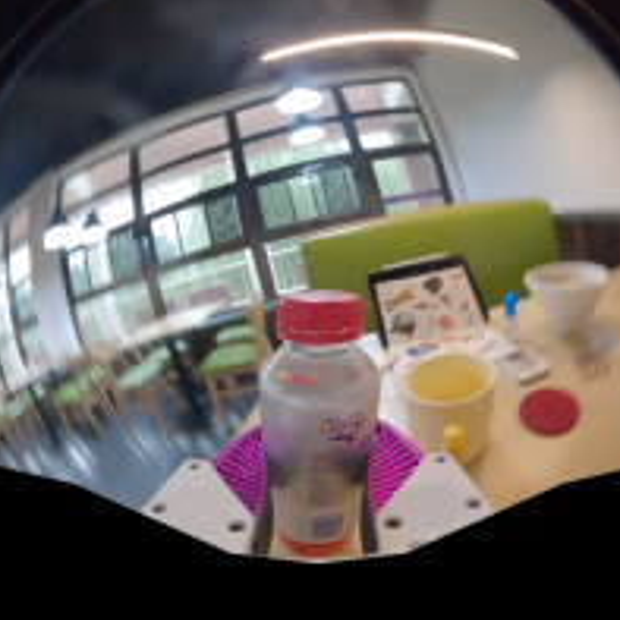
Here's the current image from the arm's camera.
**Question:** The yellow cup at (448, 394) or the spot at pixel (394, 130), which one's closer?
**Answer:** the yellow cup at (448, 394)

**Question:** Estimate how far from the lens the bottle at (319, 429) is. Measure in centimeters.
**Answer:** 9 cm

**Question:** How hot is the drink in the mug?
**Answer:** I can't tell the drink's temperature from a photo.

**Question:** For my depth test, please say which of the spot at (429, 303) and the spot at pixel (108, 184) is the farther object.
**Answer:** the spot at pixel (108, 184)

**Question:** Compute the depth of the spot at pixel (495, 357) in camera coordinates. Measure in centimeters.
**Answer:** 36 cm

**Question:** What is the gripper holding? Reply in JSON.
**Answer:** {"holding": "bottle with a red cap"}

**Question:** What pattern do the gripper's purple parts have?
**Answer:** They have a pattern of thin ribs or slats.

